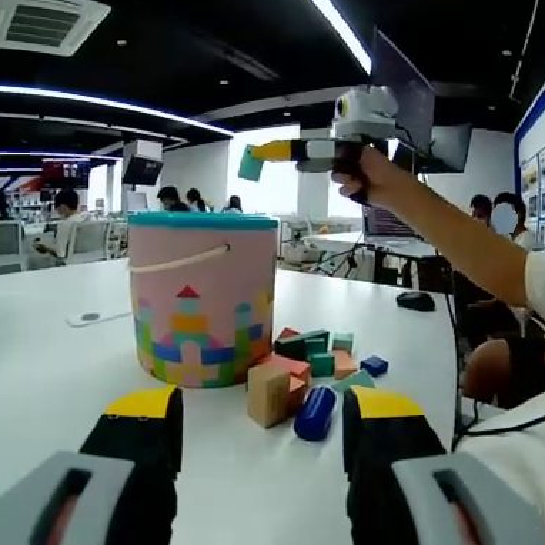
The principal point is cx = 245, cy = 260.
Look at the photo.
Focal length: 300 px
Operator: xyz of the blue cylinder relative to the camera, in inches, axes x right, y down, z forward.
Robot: (2.2, 5.7, 9.9)
